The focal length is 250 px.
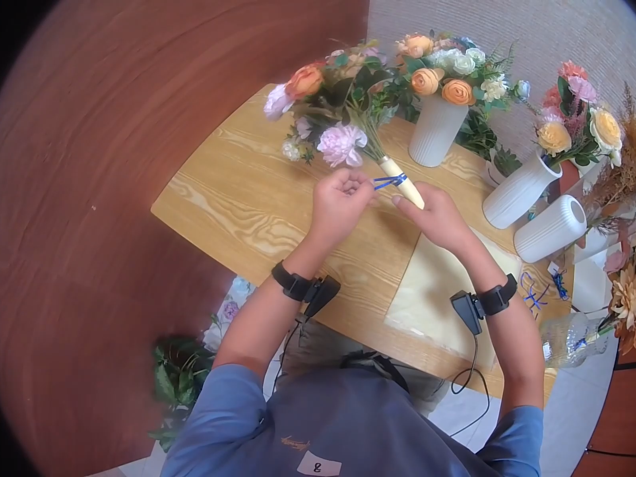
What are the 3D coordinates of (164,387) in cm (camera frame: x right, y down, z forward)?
(-62.8, 57.1, 69.3)

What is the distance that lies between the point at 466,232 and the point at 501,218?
27.7 cm

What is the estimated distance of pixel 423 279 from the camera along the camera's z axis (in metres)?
0.45

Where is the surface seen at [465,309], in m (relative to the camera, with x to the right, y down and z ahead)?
(0.210, 0.101, 0.294)

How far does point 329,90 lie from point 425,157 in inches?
15.27

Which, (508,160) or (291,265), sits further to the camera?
(508,160)

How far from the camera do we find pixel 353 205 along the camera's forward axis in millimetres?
325

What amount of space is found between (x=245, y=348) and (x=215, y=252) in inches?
10.27

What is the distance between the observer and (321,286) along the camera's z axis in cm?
37.0

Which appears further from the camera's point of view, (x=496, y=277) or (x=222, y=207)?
(x=222, y=207)

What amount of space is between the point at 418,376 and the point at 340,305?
32.1 centimetres

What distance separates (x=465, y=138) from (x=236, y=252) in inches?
51.33

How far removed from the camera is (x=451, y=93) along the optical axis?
0.30 m

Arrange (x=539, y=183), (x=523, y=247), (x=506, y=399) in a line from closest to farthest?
(x=506, y=399) < (x=539, y=183) < (x=523, y=247)

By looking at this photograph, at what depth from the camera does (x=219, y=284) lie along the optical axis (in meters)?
1.16

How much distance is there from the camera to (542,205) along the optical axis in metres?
0.47

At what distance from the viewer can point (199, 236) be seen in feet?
1.73

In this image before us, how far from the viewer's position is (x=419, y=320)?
1.354 ft

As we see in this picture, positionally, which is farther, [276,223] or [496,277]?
[276,223]

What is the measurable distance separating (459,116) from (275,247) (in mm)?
488

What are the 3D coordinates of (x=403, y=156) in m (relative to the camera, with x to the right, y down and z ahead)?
(0.216, -0.214, 0.581)

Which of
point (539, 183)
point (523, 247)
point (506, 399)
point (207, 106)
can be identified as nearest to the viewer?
point (506, 399)

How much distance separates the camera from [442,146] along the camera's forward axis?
19.74 inches
